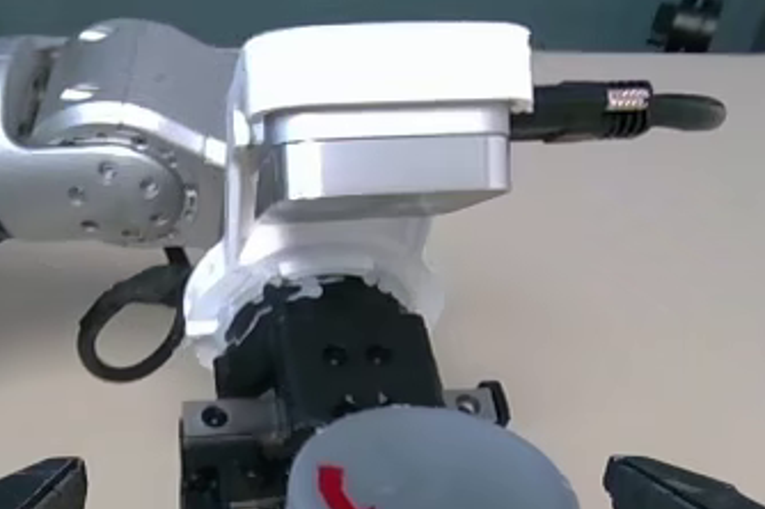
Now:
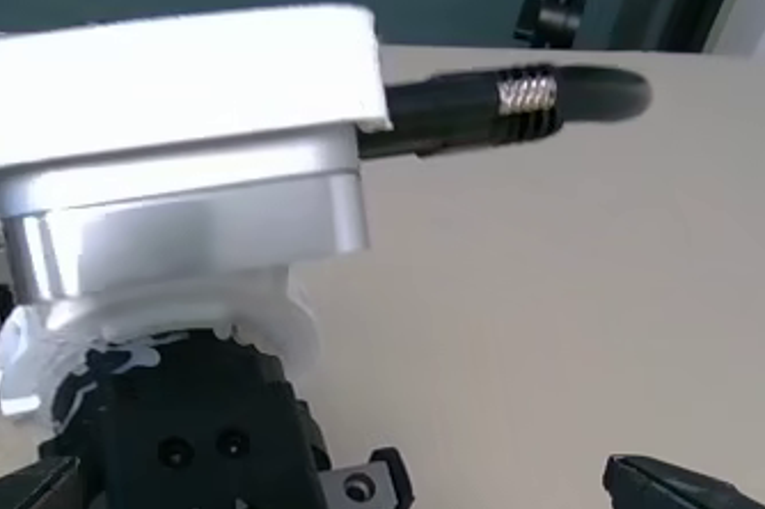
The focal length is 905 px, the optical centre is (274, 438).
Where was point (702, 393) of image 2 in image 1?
out of view
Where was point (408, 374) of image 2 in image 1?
[534, 345]
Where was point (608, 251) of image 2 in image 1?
[736, 237]
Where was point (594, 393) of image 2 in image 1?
[717, 367]
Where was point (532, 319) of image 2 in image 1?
[657, 299]
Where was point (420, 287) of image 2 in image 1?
[547, 268]
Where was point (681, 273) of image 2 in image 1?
out of view
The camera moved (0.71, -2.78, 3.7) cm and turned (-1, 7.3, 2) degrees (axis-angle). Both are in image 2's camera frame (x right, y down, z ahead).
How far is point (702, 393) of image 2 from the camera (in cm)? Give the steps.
In image 1: out of view, so can't triangulate
Depth by eye: about 42.9 cm
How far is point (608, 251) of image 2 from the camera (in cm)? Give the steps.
In image 1: (736, 237)
Lens distortion: small
With the camera's turn undone = (736, 237) rotated by (1, -7.3, -2) degrees = (593, 218)
Disparity in y = 218 - 251 = -33 px
Pixels from centre = 218 - 438 = -220 px
Depth = (focal length * move down - pixels from centre * move ahead) / disparity = (905 * (-2.78) - (-220) * 3.7) / (-33) = (-2515.9 - (-814)) / (-33) = -1701.9 / (-33) = 51.6 cm
